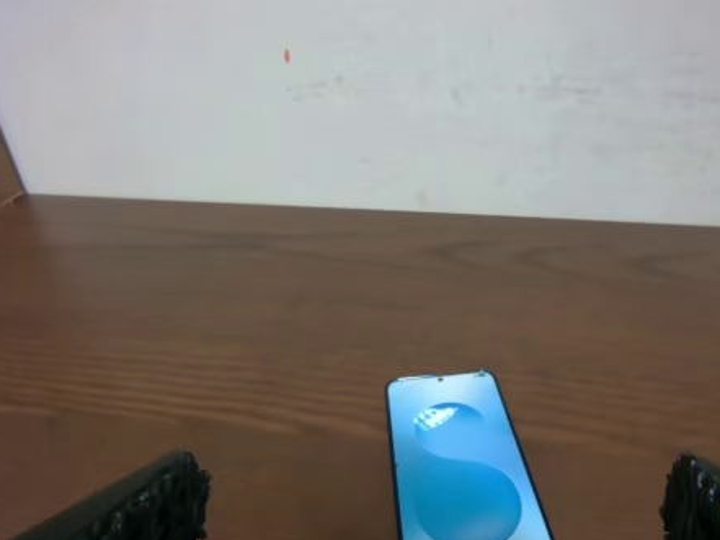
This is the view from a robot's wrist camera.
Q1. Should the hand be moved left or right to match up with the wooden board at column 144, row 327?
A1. To reach the wooden board at column 144, row 327, the hand has to go left.

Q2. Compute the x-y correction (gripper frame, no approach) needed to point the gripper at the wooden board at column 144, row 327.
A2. In gripper coordinates, pointing the fingers straight at the wooden board at column 144, row 327 calls for a shift of 23.3 cm left and 13.4 cm down.

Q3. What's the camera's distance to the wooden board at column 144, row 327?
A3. The wooden board at column 144, row 327 has a depth from the camera of 41.6 cm.

